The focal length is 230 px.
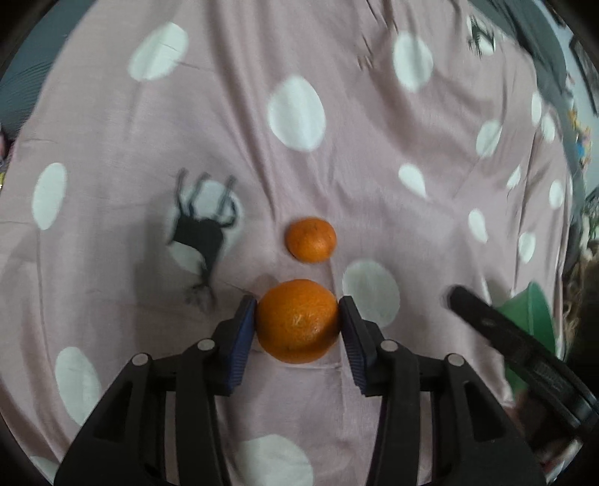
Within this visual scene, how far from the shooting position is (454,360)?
0.205ft

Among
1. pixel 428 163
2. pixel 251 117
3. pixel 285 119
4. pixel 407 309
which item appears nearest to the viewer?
pixel 251 117

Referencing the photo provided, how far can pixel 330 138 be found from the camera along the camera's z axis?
21.5cm

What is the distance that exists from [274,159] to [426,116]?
0.208 m

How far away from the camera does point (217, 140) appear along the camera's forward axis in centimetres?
16.1

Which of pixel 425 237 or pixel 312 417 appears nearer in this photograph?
pixel 312 417

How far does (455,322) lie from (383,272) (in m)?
0.117

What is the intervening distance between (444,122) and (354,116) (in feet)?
0.447

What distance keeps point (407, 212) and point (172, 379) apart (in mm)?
276

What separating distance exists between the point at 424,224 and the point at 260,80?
0.815 ft

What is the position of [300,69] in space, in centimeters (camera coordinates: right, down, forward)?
(0.1, -16.8, 17.3)

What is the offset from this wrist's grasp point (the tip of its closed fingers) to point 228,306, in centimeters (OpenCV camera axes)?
(-4.5, 0.4, 0.7)

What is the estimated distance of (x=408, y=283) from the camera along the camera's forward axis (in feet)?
0.754

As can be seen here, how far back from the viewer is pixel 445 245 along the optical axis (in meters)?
0.260

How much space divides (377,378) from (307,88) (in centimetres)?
23.0

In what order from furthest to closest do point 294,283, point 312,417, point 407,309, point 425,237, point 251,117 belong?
point 425,237, point 407,309, point 251,117, point 312,417, point 294,283

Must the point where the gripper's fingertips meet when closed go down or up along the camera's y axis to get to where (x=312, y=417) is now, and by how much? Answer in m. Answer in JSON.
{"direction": "down", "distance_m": 0.093}

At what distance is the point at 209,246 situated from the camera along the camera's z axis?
0.155 metres

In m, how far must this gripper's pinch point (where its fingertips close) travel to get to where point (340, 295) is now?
0.081

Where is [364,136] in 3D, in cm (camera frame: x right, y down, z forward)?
(7.6, -12.8, 24.3)

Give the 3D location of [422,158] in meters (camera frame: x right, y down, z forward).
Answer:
(0.178, -0.125, 0.281)

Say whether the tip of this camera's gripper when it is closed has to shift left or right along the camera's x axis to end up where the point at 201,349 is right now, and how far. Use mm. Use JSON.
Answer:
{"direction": "left", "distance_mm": 35}

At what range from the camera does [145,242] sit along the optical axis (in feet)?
0.509

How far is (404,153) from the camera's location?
10.86 inches

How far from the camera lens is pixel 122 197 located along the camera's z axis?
0.487 feet

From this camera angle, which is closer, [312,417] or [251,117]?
[312,417]

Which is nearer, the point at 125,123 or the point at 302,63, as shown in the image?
the point at 125,123
